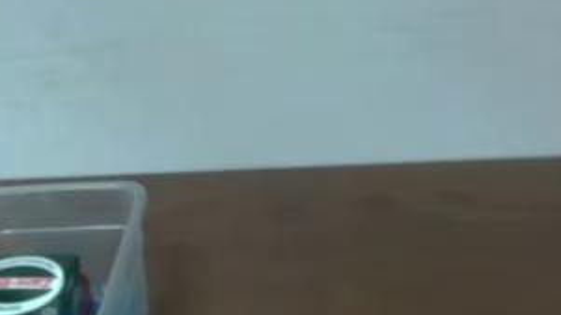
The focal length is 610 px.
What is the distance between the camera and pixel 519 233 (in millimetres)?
527

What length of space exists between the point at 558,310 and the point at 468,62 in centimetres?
25.5

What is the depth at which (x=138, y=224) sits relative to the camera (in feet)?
1.24

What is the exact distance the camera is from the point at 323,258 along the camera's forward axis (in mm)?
504

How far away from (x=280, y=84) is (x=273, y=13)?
0.07m

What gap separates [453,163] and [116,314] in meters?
0.43

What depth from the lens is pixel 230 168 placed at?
0.64 meters

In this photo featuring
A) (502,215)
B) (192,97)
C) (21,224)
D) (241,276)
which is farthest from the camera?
(192,97)

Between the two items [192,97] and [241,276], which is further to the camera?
[192,97]

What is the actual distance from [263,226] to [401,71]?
20.1 cm

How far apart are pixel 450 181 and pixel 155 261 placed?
29.9cm

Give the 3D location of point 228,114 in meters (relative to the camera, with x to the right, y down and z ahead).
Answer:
(-0.054, -0.043, 0.611)

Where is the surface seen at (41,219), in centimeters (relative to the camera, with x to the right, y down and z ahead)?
(-17.0, 4.4, 41.6)

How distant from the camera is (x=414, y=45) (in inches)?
23.13

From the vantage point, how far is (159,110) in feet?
1.99

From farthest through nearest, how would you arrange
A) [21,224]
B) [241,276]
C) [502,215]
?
1. [502,215]
2. [241,276]
3. [21,224]

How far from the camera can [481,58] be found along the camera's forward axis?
0.60 m

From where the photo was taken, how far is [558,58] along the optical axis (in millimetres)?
602

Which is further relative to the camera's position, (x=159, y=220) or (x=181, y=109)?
(x=181, y=109)

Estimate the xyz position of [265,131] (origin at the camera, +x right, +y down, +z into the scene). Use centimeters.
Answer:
(-1.7, -2.6, 62.1)

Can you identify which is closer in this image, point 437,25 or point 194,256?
point 194,256

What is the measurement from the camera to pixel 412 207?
570mm

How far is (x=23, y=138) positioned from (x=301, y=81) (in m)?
0.30
